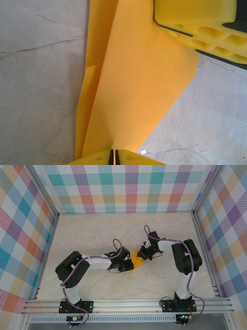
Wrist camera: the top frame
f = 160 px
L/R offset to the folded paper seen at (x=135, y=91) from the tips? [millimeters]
Right by 13 millimeters
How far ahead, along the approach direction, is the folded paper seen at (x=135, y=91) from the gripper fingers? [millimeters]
20 millimeters
